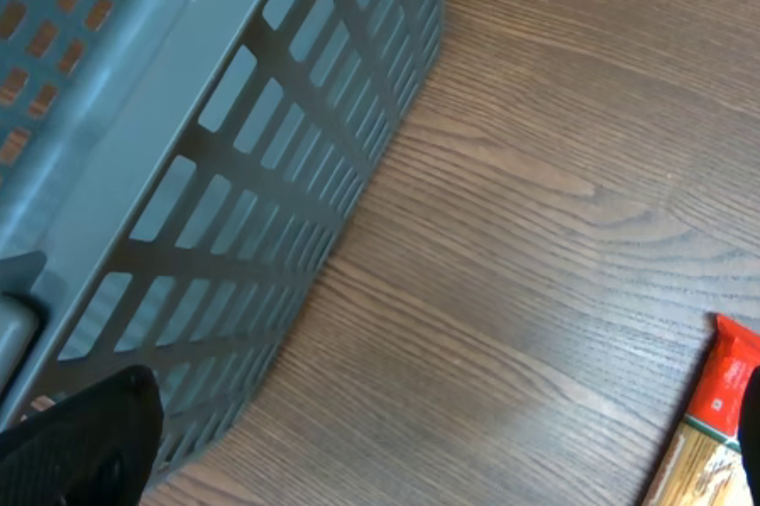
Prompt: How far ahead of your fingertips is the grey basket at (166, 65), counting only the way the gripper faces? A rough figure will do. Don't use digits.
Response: Seven centimetres

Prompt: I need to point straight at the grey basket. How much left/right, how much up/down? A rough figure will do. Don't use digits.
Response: Left: seven centimetres, up: four centimetres

